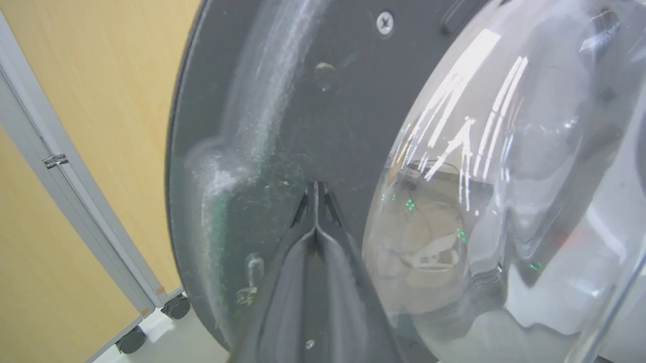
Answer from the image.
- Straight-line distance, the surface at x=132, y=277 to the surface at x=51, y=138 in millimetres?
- ~371 mm
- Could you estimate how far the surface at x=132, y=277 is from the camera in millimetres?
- I'd say 607 mm.
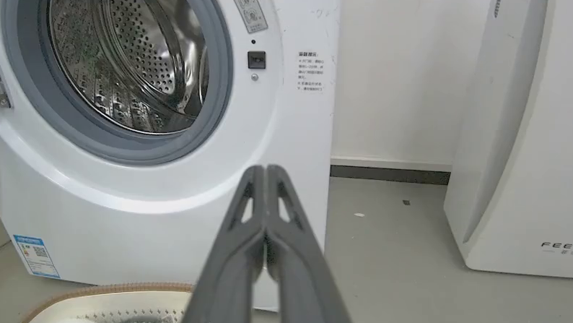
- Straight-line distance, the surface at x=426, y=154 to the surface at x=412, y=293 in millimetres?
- ~418 mm
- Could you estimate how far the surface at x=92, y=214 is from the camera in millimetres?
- I'd say 583 mm.
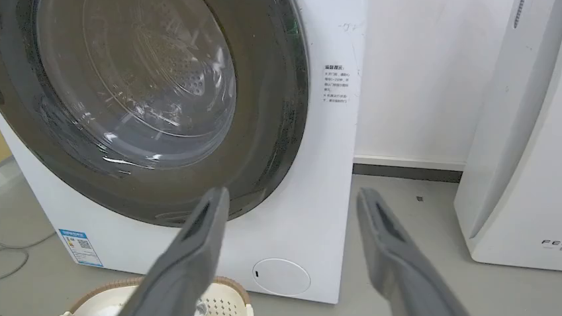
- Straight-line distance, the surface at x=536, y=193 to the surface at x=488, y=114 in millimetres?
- ~195 mm
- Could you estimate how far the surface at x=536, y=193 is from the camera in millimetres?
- I'd say 583 mm.
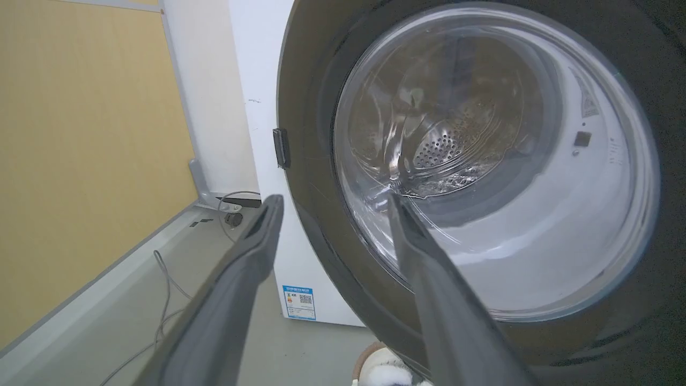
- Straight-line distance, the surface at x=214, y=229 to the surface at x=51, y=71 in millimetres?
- ~669 mm
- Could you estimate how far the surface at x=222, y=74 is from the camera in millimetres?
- I'd say 905 mm.
